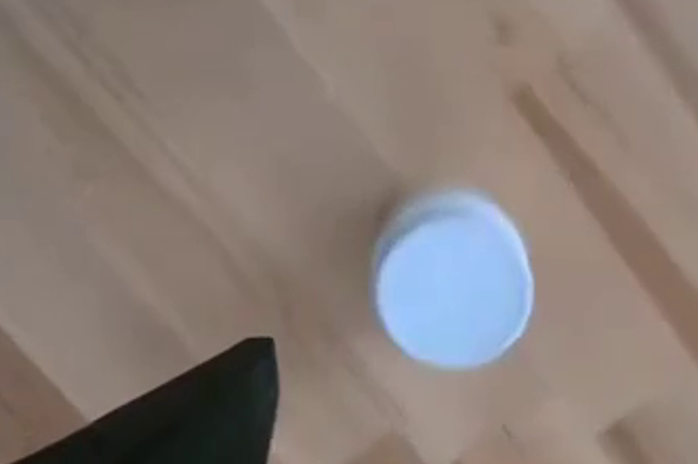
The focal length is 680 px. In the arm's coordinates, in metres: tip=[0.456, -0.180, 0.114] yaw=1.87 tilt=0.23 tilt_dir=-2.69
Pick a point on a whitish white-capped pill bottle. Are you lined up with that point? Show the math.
Whitish white-capped pill bottle: pixel (453, 280)
Where the gripper would land: (497, 303)
Gap right in the picture ≈ -0.010 m
Gap up in the picture ≈ 0.005 m
Picture right, in the arm's axes = (cos(yaw), sin(yaw)) = (cos(1.87), sin(1.87)) = (-0.295, 0.956)
Picture up, in the arm's axes = (-sin(yaw), cos(yaw)) = (-0.956, -0.295)
Move = gap right × picture right + gap up × picture up = -0.010 × (-0.295, 0.956) + 0.005 × (-0.956, -0.295) = (-0.002, -0.011) m
Goal = tip + move = (0.456, -0.180) + (-0.002, -0.011) = (0.454, -0.191) m
Length of the move = √((-0.002)² + (-0.011)²) = 0.011 m
Lined up (within 0.02 m)? 0.011 < 0.02, so yes
